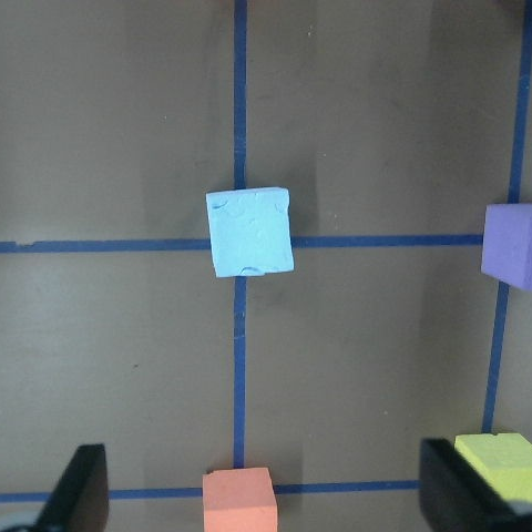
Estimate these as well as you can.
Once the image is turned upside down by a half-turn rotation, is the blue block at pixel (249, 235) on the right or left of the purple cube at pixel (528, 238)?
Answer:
right
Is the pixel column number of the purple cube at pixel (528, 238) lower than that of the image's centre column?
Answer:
no
